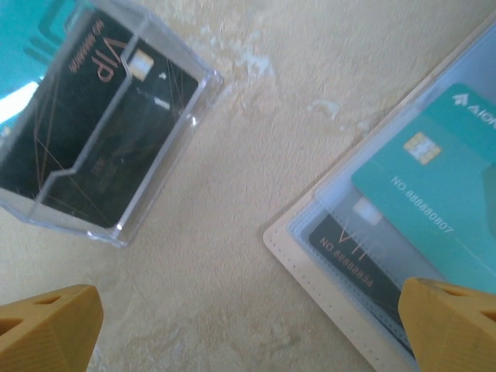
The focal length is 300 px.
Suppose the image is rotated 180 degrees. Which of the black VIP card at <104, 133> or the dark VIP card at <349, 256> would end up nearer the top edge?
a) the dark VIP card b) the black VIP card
a
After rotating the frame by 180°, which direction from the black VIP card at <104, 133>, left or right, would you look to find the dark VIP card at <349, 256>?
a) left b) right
a
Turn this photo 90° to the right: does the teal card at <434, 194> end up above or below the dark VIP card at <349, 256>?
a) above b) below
b
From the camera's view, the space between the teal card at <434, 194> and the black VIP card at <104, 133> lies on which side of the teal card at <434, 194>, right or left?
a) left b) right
a
